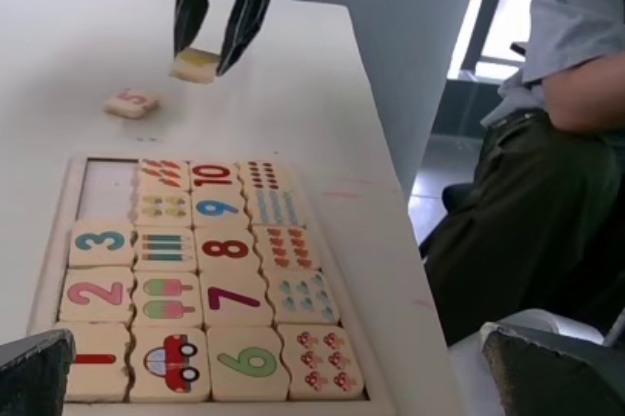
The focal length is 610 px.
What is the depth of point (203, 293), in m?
0.25
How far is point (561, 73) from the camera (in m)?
0.81
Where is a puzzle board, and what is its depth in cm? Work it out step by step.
Location: (194, 281)
Edges: (37, 291), (348, 291)
Apparent size = 348 - 37 = 311 px
True size ≈ 13.3 cm
Distance = focal length · true size / apparent size = 610 · 13.3 / 311 = 26.1 cm
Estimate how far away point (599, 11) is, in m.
0.78
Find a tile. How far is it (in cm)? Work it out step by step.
Location: (248, 370)
Edges: (210, 363), (280, 363)
Apparent size = 280 - 210 = 70 px
True size ≈ 2.6 cm
Distance = focal length · true size / apparent size = 610 · 2.6 / 70 = 22.7 cm
